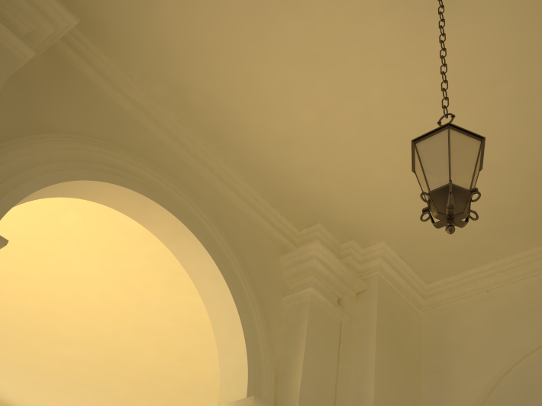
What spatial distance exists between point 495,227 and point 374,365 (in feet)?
6.72

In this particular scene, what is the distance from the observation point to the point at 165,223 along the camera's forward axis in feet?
21.0

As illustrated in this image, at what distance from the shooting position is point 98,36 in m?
6.24

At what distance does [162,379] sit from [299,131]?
6204mm

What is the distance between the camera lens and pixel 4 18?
5.36m

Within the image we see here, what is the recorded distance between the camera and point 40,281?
31.0 ft

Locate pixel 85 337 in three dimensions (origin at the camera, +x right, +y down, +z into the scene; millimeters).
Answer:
(-2901, 2108, 10465)

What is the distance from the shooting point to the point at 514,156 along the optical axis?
6.55 metres

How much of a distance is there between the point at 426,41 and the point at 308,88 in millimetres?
1147

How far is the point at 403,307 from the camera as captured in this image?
794 cm

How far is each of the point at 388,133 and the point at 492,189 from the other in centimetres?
133

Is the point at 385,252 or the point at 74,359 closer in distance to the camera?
the point at 385,252

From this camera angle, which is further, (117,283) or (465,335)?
(117,283)

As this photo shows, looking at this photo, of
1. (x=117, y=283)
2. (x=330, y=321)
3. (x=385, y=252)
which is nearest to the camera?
(x=330, y=321)

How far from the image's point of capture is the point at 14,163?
17.1ft

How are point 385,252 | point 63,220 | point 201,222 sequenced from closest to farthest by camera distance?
point 201,222 → point 385,252 → point 63,220

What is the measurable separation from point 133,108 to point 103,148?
0.71m

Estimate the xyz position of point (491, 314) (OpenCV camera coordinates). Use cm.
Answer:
(256, 128, 755)

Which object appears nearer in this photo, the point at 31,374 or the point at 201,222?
the point at 201,222

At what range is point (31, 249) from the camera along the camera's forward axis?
8.92 metres

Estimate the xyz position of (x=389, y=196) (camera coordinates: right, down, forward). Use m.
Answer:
(1.28, -0.07, 7.19)

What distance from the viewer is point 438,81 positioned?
239 inches

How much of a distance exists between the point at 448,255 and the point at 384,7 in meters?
3.27
